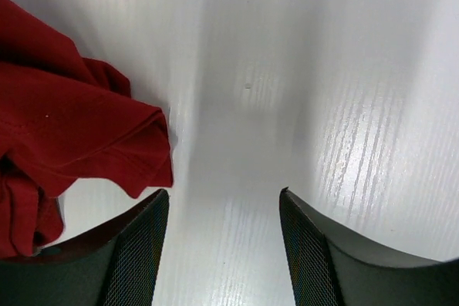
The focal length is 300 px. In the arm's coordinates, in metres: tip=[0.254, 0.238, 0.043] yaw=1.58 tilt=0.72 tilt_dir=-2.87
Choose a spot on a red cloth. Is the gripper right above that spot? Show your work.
Red cloth: pixel (59, 121)
Where the gripper would land: (235, 181)
Error right in the picture ≈ -0.066 m
Error up in the picture ≈ 0.038 m
Picture right, in the arm's axes = (cos(yaw), sin(yaw)) = (cos(1.58), sin(1.58)) = (-0.009, 1.000)
Picture up, in the arm's axes = (-sin(yaw), cos(yaw)) = (-1.000, -0.009)
Move = error right * picture right + error up * picture up = -0.066 * (-0.009, 1.000) + 0.038 * (-1.000, -0.009) = (-0.037, -0.066) m
Goal = tip + move = (0.254, 0.238) + (-0.037, -0.066) = (0.217, 0.172) m
Length of the move = sqrt((-0.037)^2 + (-0.066)^2) = 0.076 m
Lined up (within 0.02 m)? 0.076 >= 0.02, so no
